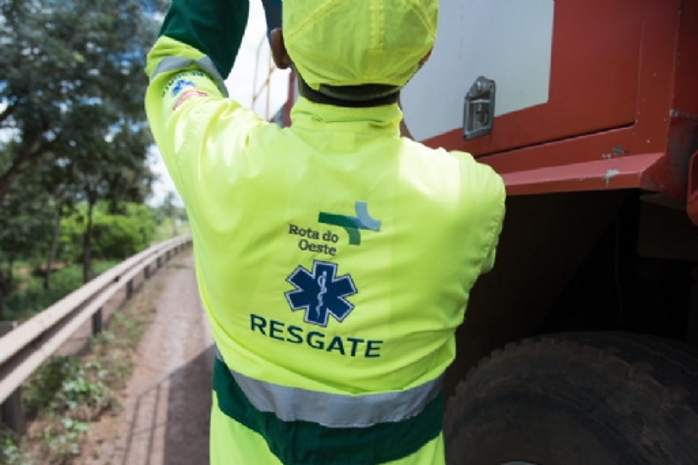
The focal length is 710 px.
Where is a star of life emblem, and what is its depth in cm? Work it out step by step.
Location: (320, 293)
Edge pixels: (287, 279), (353, 306)
Size in pixels = sqrt((353 - 287)^2 + (306 - 279)^2) = 71 px
Actual size ≈ 11.4 cm
Depth = focal length * actual size / size in pixels = 710 * 11.4 / 71 = 114.0 cm
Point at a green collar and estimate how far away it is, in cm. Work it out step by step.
Location: (347, 118)
Edge pixels: (293, 114), (400, 121)
Size in pixels = sqrt((400 - 293)^2 + (121 - 114)^2) = 107 px
Actual size ≈ 17.4 cm
Depth = focal length * actual size / size in pixels = 710 * 17.4 / 107 = 115.5 cm
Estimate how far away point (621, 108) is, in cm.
125.3
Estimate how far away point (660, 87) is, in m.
1.198
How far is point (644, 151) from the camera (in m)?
1.210
